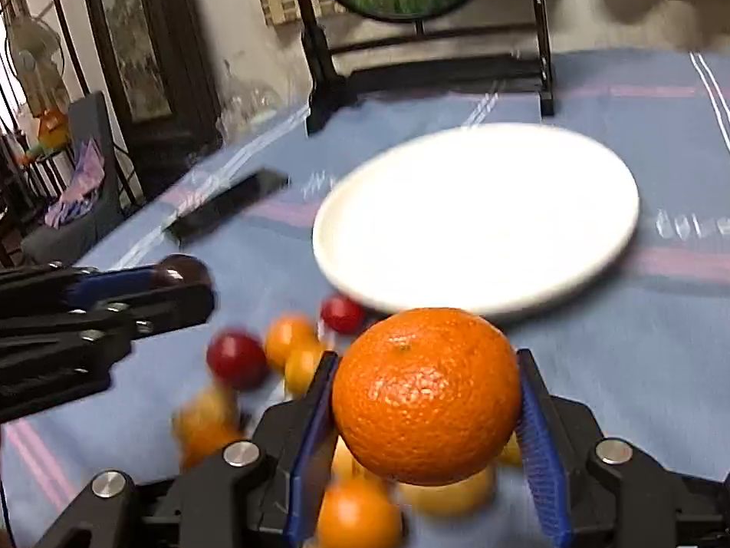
Question: When you look at this picture and think about how far things are from the camera, which would you say is nearer, the pale round fruit near (455, 500) or the small orange near (429, 385)?
Answer: The small orange.

Question: Before I do anything, I need to know how wide the small orange near (429, 385) is. Measure in centimetres.
Answer: 4.1 cm.

